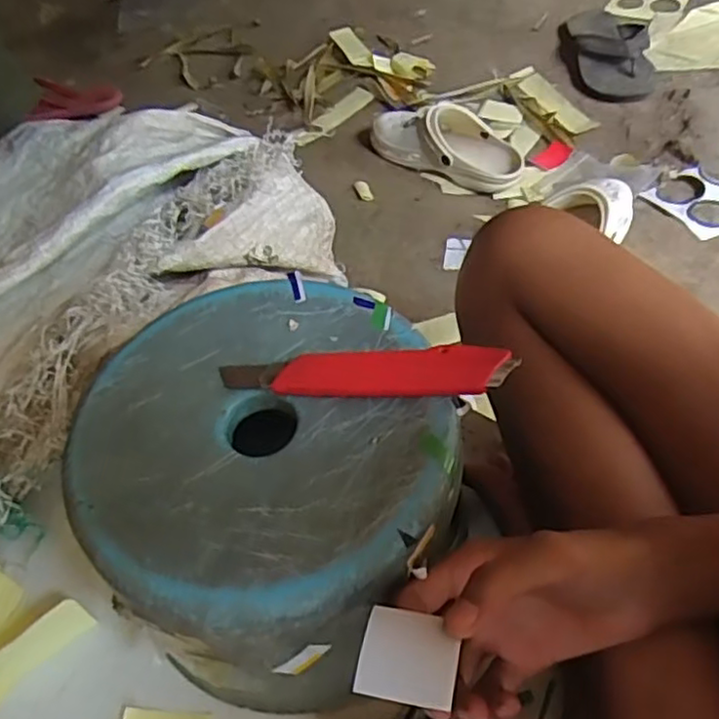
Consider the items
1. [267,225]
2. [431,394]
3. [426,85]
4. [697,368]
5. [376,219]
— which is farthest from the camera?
[426,85]

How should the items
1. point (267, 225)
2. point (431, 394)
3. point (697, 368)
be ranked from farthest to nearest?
point (267, 225), point (697, 368), point (431, 394)

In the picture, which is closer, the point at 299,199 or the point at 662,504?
the point at 662,504

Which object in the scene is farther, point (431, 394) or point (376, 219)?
point (376, 219)

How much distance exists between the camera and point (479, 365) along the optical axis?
0.383m

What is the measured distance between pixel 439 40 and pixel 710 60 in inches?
17.41

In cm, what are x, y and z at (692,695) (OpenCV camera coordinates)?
(16.8, 17.0, 33.4)

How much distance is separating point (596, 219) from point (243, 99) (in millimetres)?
694

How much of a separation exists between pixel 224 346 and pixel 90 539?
5.41 inches

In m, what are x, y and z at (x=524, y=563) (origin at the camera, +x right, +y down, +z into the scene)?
(0.076, 0.094, 0.308)

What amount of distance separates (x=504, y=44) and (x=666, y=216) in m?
0.504

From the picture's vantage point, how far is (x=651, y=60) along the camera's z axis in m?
1.073

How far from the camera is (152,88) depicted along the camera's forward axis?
4.274ft

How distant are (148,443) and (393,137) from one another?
0.740 m

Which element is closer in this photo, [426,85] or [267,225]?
[267,225]

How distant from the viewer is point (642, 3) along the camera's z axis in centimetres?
120.2

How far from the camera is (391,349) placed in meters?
0.407

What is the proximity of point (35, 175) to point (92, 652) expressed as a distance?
43.2 cm

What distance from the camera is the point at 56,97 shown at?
1.141m

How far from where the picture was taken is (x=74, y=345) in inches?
19.93

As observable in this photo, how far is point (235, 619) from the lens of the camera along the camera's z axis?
0.325m

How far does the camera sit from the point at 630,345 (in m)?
0.440

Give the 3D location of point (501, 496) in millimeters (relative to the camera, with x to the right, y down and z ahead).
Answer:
(102, 98, 477)
